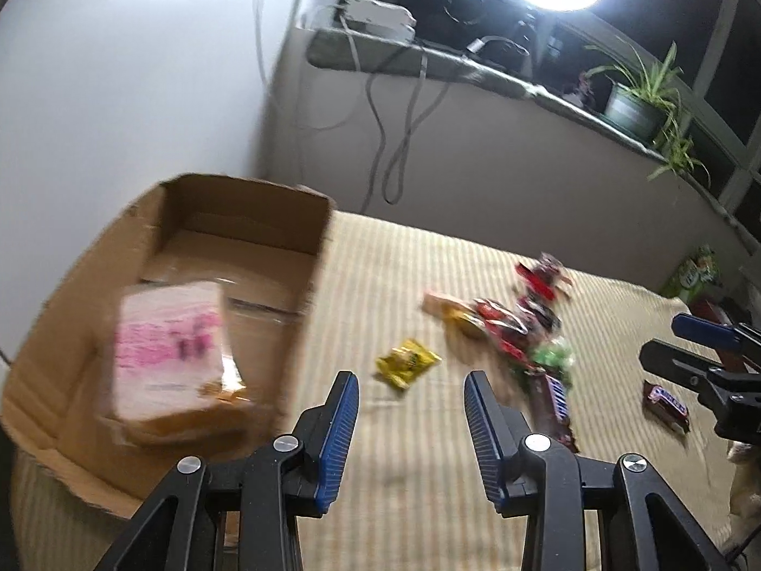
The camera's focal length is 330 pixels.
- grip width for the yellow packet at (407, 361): 0.03 m
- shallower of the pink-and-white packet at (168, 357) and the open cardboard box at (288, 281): the pink-and-white packet
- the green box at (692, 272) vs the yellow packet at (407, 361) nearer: the yellow packet
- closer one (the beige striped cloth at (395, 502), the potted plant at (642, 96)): the beige striped cloth
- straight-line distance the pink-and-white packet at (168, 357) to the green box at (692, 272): 1.16 m
